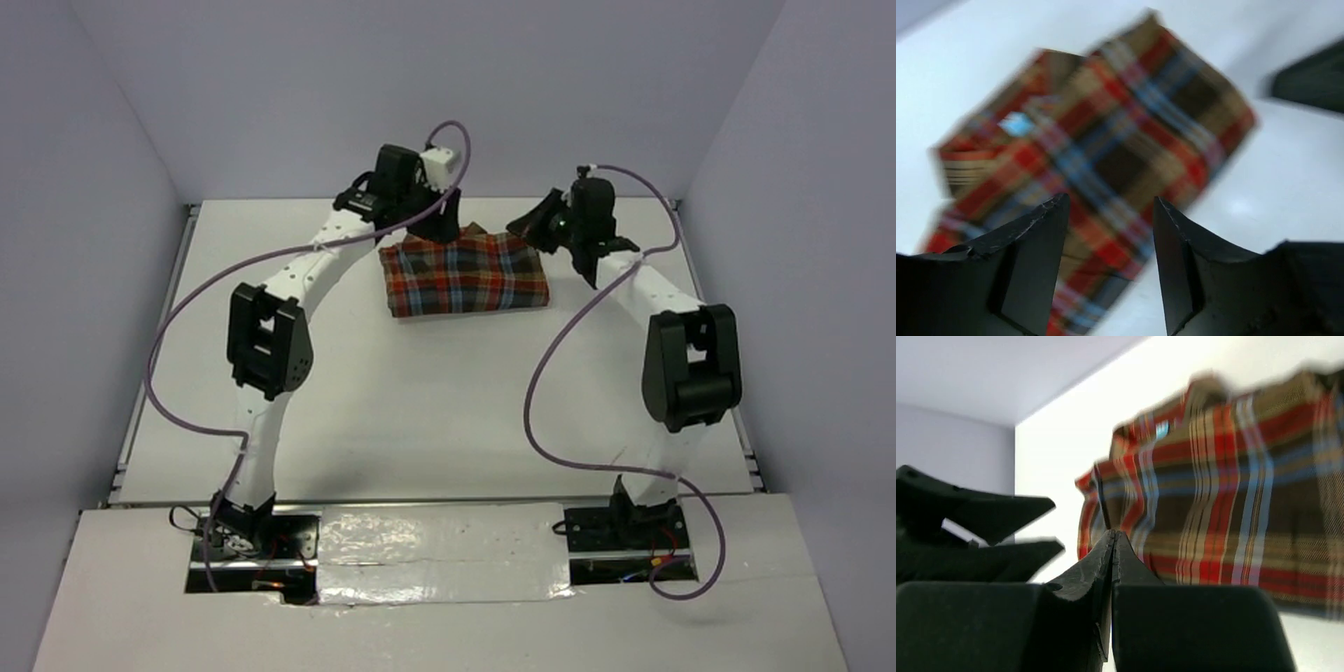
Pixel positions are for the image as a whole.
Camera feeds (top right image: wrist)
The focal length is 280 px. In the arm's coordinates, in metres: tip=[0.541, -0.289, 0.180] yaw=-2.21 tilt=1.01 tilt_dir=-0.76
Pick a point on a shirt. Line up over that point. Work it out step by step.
Shirt: at (1120, 140)
Going straight down, the gripper lands at: (1092, 201)
Gap right in the picture ≈ 0.027 m
Gap up in the picture ≈ 0.060 m
Picture right, in the arm's axes = (cos(yaw), sin(yaw)) = (cos(-2.21), sin(-2.21)) = (-0.597, -0.803)
Picture up, in the arm's axes = (-sin(yaw), cos(yaw)) = (0.803, -0.597)
Move = gap right * picture right + gap up * picture up = 0.027 * (-0.597, -0.803) + 0.060 * (0.803, -0.597) = (0.032, -0.058) m
Goal = tip + move = (0.541, -0.289) + (0.032, -0.058) = (0.573, -0.347) m
Length of the move = sqrt(0.032^2 + (-0.058)^2) = 0.066 m
Lined up to begin with (within 0.02 m)? 0.066 >= 0.02, so no
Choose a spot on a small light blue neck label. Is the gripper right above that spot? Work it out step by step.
Small light blue neck label: at (1016, 125)
Going straight down, the gripper lands at: (1092, 201)
Gap right in the picture ≈ -0.076 m
Gap up in the picture ≈ 0.077 m
Picture right, in the arm's axes = (cos(yaw), sin(yaw)) = (cos(-2.21), sin(-2.21)) = (-0.597, -0.803)
Picture up, in the arm's axes = (-sin(yaw), cos(yaw)) = (0.803, -0.597)
Move = gap right * picture right + gap up * picture up = -0.076 * (-0.597, -0.803) + 0.077 * (0.803, -0.597) = (0.107, 0.015) m
Goal = tip + move = (0.541, -0.289) + (0.107, 0.015) = (0.648, -0.274) m
Length of the move = sqrt(0.107^2 + 0.015^2) = 0.108 m
Lined up (within 0.02 m)? 0.108 >= 0.02, so no
